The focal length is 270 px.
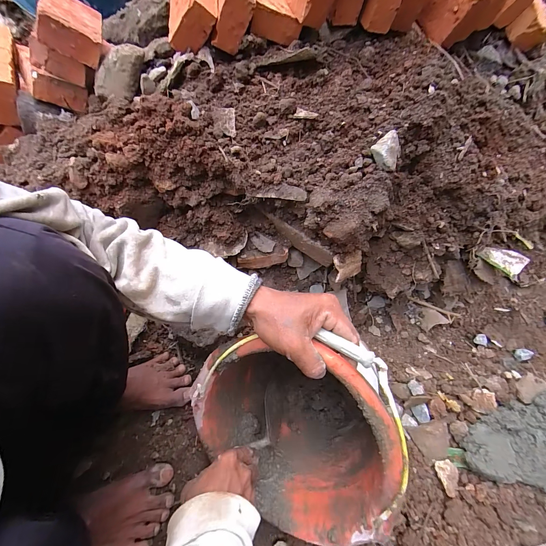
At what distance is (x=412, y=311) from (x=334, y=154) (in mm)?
371

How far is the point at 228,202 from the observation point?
416mm

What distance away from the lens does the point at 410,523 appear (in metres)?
0.419

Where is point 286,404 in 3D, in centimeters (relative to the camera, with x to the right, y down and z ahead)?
(2.4, 24.4, 50.0)

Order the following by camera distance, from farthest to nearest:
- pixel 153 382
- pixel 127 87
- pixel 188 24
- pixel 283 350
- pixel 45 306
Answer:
pixel 153 382
pixel 127 87
pixel 188 24
pixel 283 350
pixel 45 306

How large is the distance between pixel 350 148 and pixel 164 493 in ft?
2.036

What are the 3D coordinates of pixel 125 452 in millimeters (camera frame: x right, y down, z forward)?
(-258, 315, 473)

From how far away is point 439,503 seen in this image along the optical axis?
0.425 meters

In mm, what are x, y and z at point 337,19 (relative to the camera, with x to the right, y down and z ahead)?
(99, -390, 415)

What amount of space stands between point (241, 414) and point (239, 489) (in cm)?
16.1

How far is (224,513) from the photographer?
25.8 cm

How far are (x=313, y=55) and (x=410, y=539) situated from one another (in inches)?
28.90

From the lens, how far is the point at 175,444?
477mm

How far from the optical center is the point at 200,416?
1.272 feet

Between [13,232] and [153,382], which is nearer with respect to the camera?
[13,232]

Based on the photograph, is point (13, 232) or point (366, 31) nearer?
point (13, 232)

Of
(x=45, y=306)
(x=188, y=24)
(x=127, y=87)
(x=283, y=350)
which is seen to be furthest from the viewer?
(x=127, y=87)

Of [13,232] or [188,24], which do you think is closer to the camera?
[13,232]

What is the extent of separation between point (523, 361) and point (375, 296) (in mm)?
313

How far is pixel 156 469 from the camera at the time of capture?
0.448m

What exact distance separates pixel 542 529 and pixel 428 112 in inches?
24.96

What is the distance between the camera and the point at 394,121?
38.5 centimetres

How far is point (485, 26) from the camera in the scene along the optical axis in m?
0.454
